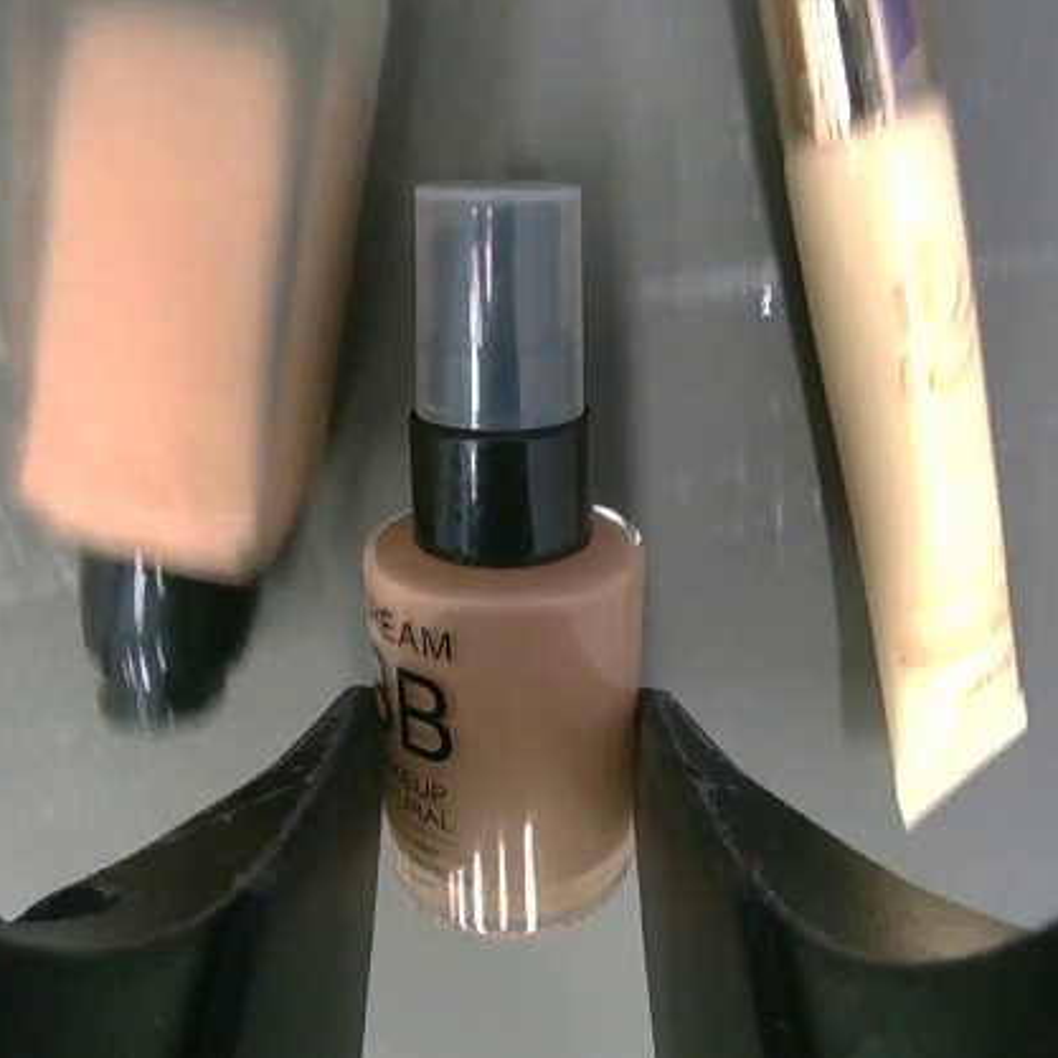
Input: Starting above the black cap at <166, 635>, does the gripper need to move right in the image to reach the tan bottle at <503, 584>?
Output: yes
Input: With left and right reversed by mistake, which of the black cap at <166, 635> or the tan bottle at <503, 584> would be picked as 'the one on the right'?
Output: the black cap
